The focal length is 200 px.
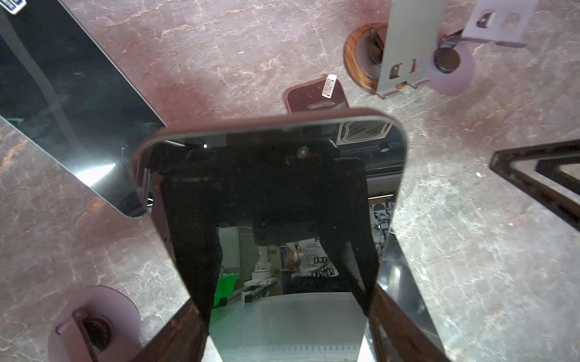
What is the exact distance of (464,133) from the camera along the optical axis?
260 millimetres

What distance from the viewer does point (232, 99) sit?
0.823ft

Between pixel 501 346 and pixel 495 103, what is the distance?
0.273 metres

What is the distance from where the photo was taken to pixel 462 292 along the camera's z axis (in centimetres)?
23.0

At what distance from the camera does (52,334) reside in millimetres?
202

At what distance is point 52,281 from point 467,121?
19.96 inches

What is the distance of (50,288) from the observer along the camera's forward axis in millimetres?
208

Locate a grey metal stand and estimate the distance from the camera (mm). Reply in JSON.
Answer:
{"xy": [405, 47], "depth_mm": 217}

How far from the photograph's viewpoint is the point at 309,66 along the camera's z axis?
0.264m

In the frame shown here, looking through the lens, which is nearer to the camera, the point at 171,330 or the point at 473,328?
the point at 171,330

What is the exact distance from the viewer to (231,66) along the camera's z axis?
0.845ft

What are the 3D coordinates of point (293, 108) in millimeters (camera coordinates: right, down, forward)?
(6, -79, 243)

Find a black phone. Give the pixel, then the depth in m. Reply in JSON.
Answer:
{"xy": [71, 103], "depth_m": 0.137}

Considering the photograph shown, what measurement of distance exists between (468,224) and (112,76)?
14.57 inches

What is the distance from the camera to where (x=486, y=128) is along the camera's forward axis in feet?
0.864

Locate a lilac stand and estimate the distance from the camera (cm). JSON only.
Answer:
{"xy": [452, 65], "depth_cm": 26.8}

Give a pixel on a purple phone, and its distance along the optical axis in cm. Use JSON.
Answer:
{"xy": [316, 97], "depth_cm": 24.6}

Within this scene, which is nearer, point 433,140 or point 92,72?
point 92,72

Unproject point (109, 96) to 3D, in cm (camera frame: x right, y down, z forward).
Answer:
(-12.6, -5.5, 14.4)

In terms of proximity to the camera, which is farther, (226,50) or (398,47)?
(226,50)

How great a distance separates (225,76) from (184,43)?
0.067 meters
